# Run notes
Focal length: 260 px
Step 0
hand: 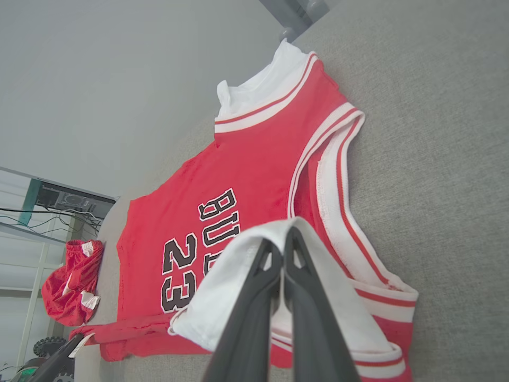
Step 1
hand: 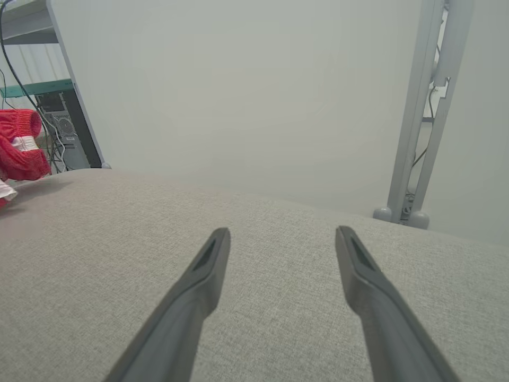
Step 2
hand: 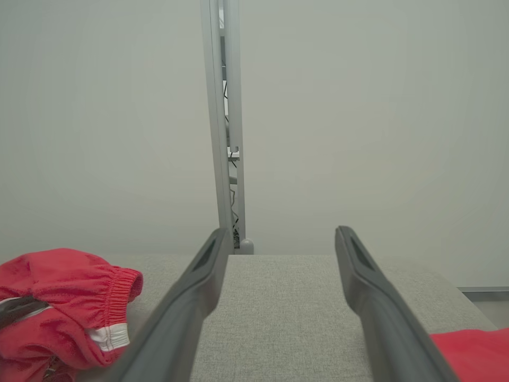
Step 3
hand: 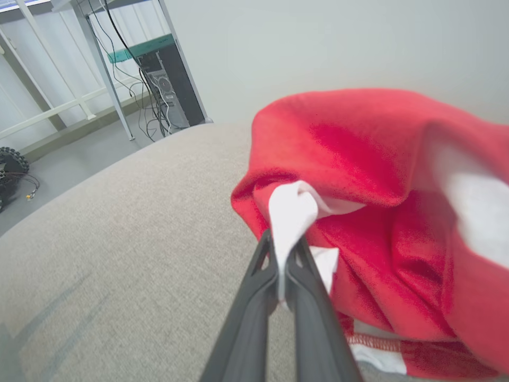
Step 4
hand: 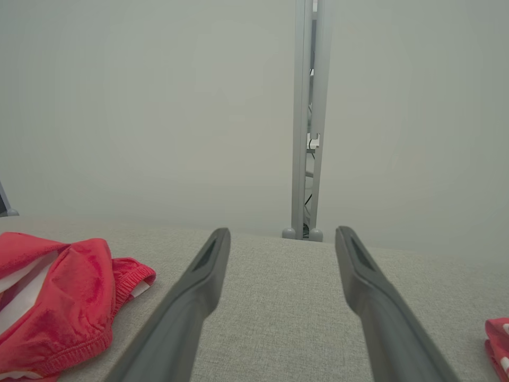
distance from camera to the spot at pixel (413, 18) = 50.4 centimetres
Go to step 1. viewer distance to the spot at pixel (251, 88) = 60.0 centimetres
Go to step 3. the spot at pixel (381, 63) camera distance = 52.3 centimetres
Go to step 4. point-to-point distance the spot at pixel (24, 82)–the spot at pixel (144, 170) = 38.7 centimetres
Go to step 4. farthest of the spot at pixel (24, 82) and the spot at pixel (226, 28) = the spot at pixel (24, 82)
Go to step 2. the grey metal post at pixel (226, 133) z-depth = 65.7 centimetres
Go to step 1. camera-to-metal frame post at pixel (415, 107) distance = 45.8 centimetres
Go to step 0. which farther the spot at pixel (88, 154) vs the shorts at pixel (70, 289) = the spot at pixel (88, 154)
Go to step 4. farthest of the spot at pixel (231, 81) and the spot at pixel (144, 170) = the spot at pixel (144, 170)
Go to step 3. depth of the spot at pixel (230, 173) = 33.8 centimetres
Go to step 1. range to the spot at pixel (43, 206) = 38.1 centimetres
